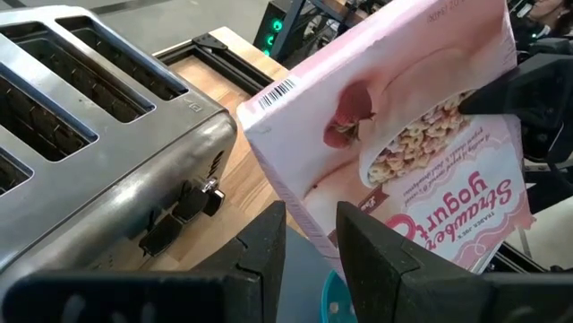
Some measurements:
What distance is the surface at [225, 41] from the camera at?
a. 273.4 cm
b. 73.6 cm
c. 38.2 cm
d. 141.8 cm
b.
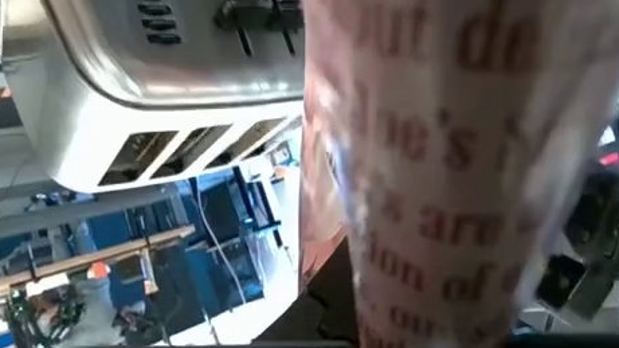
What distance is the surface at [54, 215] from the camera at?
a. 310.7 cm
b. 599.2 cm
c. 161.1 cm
a.
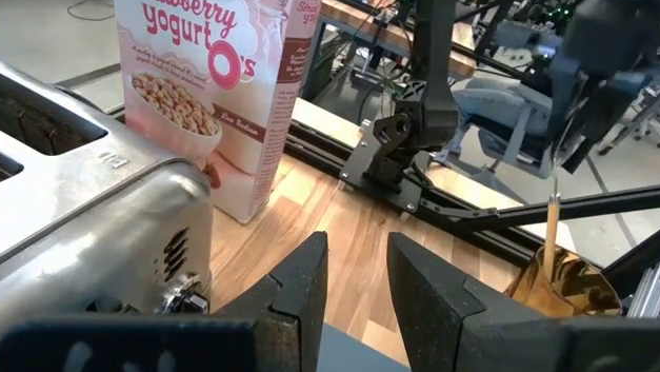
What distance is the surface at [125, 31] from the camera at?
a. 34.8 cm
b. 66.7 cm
a.
